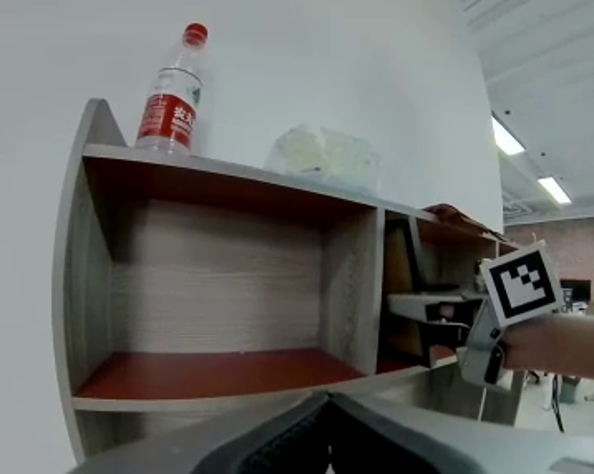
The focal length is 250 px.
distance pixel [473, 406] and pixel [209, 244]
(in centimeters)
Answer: 57.8 cm
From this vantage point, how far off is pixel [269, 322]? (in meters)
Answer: 0.353 m
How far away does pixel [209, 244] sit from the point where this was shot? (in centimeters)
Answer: 33.7 cm
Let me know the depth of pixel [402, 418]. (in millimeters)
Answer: 69 mm
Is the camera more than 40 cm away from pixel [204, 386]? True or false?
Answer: false
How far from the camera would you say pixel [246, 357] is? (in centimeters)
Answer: 31.1 cm
